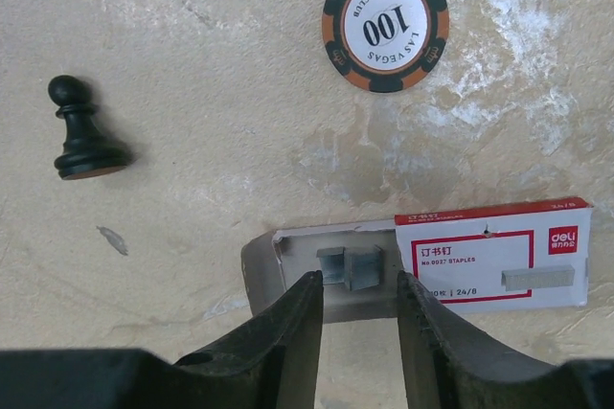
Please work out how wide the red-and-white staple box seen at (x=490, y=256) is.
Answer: 3.9 centimetres
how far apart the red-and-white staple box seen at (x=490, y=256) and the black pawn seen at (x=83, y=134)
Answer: 14.3 centimetres
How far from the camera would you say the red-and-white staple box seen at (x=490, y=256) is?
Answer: 14.7 centimetres
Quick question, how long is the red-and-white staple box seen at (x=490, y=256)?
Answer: 6.5 centimetres
